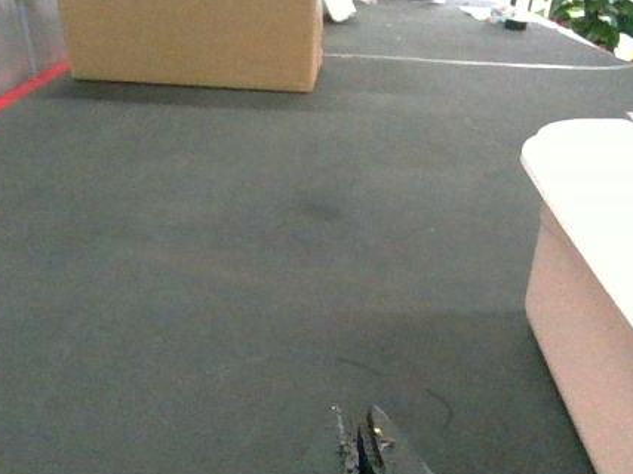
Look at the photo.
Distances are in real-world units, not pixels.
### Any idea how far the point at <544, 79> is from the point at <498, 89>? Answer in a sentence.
It comes to 0.161 metres.

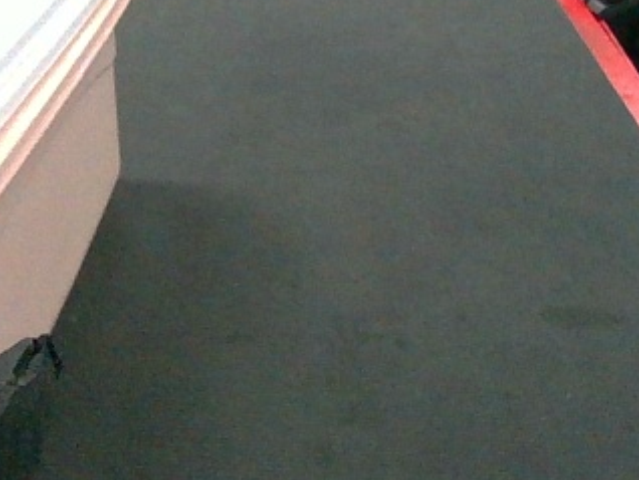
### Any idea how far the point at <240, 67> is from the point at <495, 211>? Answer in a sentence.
It comes to 0.297 metres.

